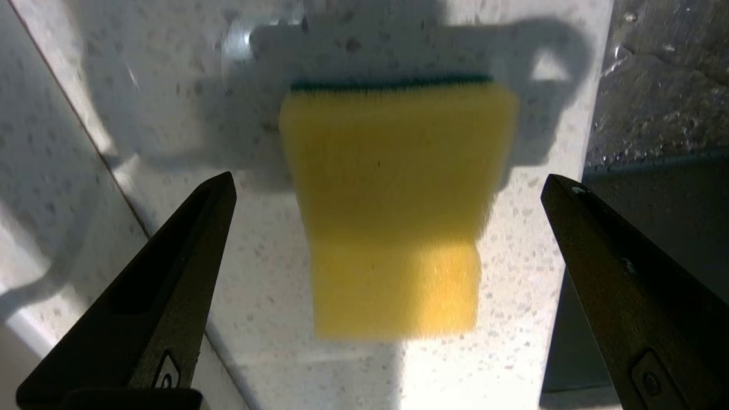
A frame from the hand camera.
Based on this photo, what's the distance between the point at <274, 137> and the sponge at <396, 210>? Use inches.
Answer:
approximately 1.7 inches
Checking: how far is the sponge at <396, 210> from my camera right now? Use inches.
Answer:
approximately 4.9 inches
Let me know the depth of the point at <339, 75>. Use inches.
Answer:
approximately 4.8 inches
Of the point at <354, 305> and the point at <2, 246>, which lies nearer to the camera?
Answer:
the point at <2, 246>
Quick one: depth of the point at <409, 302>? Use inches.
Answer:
approximately 5.7 inches
